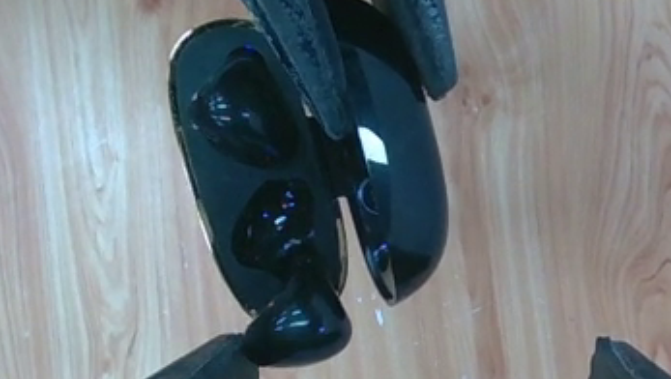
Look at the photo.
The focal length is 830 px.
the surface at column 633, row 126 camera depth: 43.2 cm
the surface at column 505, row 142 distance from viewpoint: 43.3 cm
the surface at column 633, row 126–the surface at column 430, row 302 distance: 14.4 cm
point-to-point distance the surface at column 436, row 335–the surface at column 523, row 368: 4.9 cm
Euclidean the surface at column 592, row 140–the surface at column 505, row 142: 4.7 cm
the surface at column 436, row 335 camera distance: 42.2 cm
